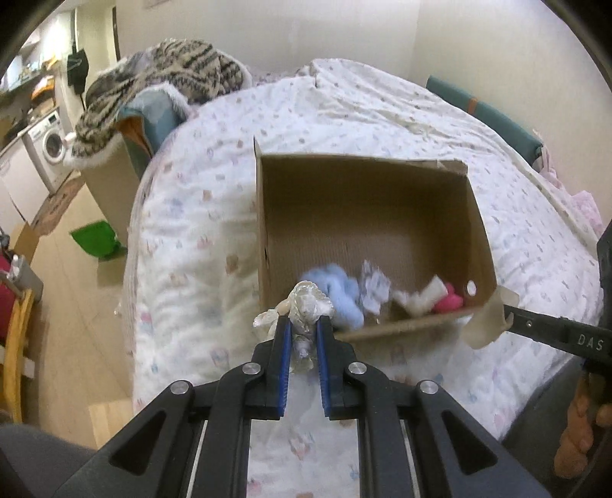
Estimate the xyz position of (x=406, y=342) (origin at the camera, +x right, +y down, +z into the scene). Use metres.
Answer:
(0.132, 0.105, 0.268)

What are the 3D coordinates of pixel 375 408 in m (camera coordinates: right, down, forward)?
(0.022, 0.045, 0.059)

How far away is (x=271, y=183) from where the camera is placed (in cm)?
26.8

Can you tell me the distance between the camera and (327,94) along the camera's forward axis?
748mm

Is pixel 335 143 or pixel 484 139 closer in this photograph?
pixel 335 143

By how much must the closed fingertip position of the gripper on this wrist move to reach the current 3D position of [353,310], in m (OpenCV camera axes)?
(0.048, 0.013, 0.089)

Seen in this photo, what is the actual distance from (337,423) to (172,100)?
736mm

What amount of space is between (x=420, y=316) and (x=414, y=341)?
0.03m

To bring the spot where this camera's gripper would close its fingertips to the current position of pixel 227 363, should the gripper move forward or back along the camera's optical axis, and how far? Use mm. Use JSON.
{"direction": "forward", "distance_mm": 100}

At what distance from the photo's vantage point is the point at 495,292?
0.449 ft

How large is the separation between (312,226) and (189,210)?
21.0cm

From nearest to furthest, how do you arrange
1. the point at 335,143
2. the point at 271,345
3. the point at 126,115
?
the point at 271,345 < the point at 126,115 < the point at 335,143

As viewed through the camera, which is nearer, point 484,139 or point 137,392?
point 137,392

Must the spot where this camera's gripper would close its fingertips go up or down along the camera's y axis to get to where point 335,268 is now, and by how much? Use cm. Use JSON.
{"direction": "up", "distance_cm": 2.5}

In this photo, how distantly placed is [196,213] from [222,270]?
123mm

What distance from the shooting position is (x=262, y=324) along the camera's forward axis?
0.14 meters

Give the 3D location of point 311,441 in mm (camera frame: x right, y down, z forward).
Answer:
(9, 190, 194)

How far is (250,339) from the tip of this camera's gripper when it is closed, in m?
0.15

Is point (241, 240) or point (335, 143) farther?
point (335, 143)

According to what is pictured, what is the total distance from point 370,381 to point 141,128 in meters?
0.54

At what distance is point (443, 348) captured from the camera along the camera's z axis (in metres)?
0.26

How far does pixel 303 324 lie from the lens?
0.12m

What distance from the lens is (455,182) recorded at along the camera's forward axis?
0.27 meters

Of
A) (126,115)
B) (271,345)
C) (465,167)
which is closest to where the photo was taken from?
(271,345)

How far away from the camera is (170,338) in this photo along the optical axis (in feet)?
0.80

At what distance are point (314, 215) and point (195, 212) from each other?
0.20 meters

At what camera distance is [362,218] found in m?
0.33
